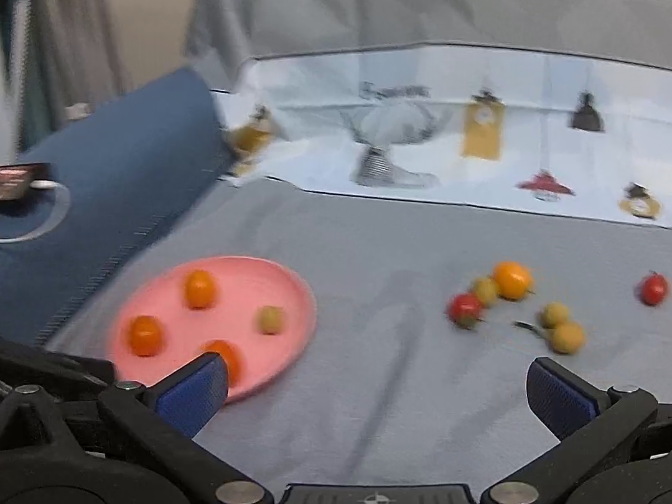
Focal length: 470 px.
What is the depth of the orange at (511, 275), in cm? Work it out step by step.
Physical size ≈ 4.1 cm
Edges: (505, 261), (521, 298)
Size in the image = √((521 − 505)² + (298 − 261)²) = 40 px
Depth = focal length × physical size / size in the image = 470 × 4.1 / 40 = 48.2 cm
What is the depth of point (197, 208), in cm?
62.7
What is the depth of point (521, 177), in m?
0.652
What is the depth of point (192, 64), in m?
0.757
